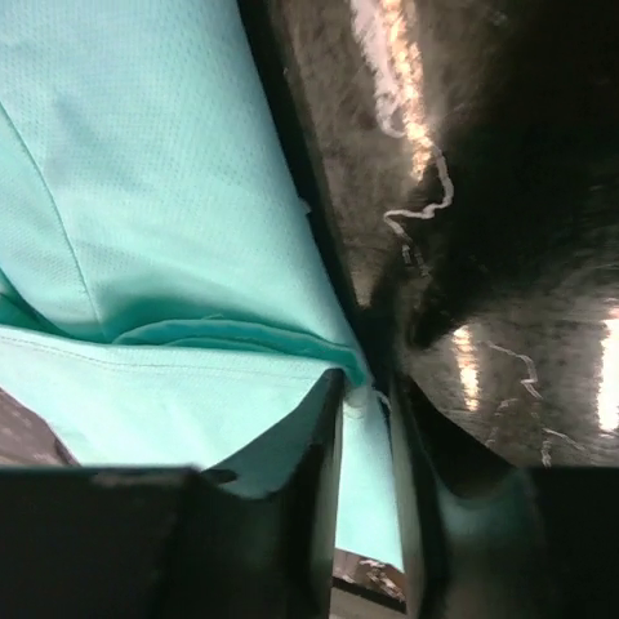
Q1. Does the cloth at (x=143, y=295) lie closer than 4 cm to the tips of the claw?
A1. No

